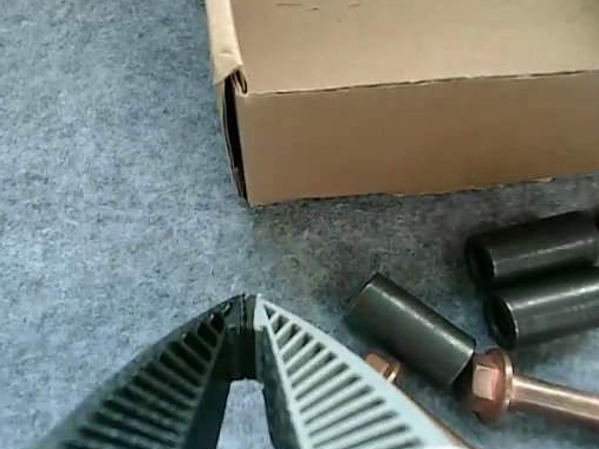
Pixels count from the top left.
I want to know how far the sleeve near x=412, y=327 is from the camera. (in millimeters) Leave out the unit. 148
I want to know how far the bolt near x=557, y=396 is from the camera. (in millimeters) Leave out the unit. 146
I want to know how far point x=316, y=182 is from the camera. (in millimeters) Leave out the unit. 161
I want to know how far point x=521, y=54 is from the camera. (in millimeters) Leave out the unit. 203
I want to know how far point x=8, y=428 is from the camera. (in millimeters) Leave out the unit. 148
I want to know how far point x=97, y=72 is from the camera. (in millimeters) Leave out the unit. 197
